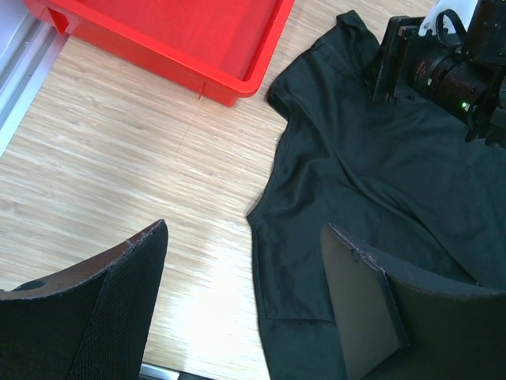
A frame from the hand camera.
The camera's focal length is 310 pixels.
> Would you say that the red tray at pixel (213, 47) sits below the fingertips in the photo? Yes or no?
No
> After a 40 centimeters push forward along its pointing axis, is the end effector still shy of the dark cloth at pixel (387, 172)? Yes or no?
No
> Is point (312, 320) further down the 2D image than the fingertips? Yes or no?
Yes
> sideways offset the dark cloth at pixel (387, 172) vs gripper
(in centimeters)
19.9 centimeters to the right
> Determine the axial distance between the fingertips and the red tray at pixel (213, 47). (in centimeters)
Approximately 33.2 centimeters
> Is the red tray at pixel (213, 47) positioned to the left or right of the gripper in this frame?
Left
